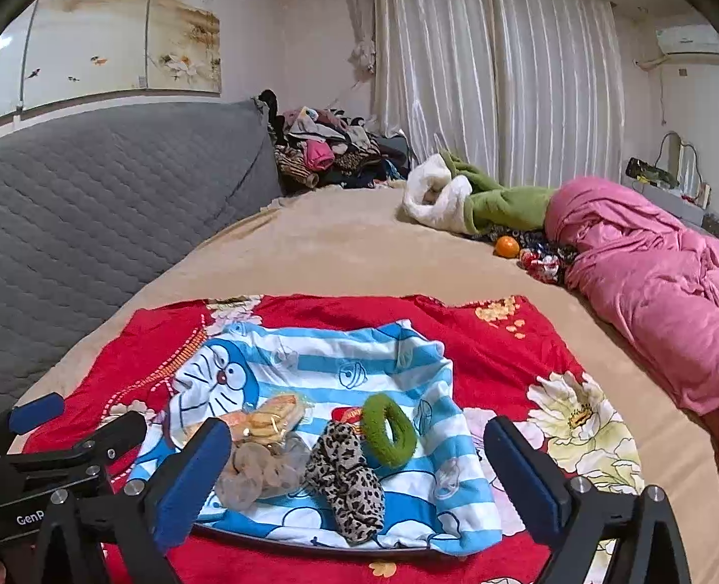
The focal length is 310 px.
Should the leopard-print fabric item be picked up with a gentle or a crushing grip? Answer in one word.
Gentle
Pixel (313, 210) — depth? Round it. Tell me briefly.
Depth: 1.19 m.
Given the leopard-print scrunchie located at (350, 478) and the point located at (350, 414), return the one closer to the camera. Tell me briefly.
The leopard-print scrunchie is closer to the camera.
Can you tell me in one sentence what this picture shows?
A robot gripper is positioned over a bed where a few small items, including fabric hair ties, lie on a blue-and-white striped cartoon cloth.
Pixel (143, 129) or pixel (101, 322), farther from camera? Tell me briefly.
I'd go with pixel (143, 129).
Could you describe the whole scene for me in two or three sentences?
This is a bedroom with a large bed covered in a tan sheet, with a grey quilted headboard on the left and pale striped curtains at the back. On the bed are a red floral cloth and a blue-and-white cartoon cloth holding several small items, with black and blue gripper parts in the foreground. A pile of clothes sits at the far end of the bed, and green and pink bedding is bunched up on the right.
